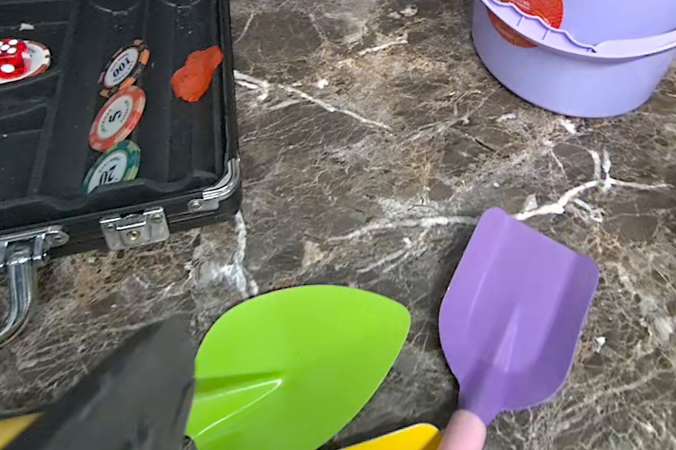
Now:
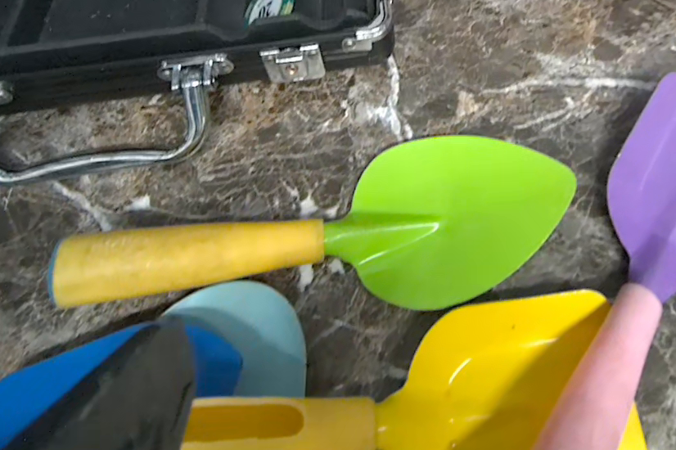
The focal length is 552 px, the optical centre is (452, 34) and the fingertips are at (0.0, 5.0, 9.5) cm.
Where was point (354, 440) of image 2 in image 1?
out of view
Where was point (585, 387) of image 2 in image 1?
out of view
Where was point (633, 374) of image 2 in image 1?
out of view
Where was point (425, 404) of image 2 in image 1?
out of view
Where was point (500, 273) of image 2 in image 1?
[340, 421]
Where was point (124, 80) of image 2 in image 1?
out of view
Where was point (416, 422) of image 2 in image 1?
out of view
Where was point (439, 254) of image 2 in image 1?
[280, 411]
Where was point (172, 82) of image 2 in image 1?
out of view
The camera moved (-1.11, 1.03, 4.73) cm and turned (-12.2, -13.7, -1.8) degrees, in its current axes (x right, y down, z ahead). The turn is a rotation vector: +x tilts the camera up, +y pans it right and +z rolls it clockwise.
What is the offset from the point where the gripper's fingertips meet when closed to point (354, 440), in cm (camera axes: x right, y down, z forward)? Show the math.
In image 1: out of view, so can't triangulate
Depth ≈ 18.8 cm
Right of the camera ≈ -3.3 cm
Down from the camera ≈ 13.0 cm
From the fingertips = (right, down, depth) - fingertips = (-3.3, 13.0, 18.8) - (0.0, 5.0, 9.5) = (-3.3, 8.0, 9.3) cm
Between the fingers? no
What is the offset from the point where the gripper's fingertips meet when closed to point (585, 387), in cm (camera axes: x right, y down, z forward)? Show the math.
In image 1: out of view, so can't triangulate
Depth ≈ 19.4 cm
Right of the camera ≈ 4.7 cm
Down from the camera ≈ 11.7 cm
From the fingertips = (right, down, depth) - fingertips = (4.7, 11.7, 19.4) - (0.0, 5.0, 9.5) = (4.7, 6.7, 9.9) cm
Between the fingers? no
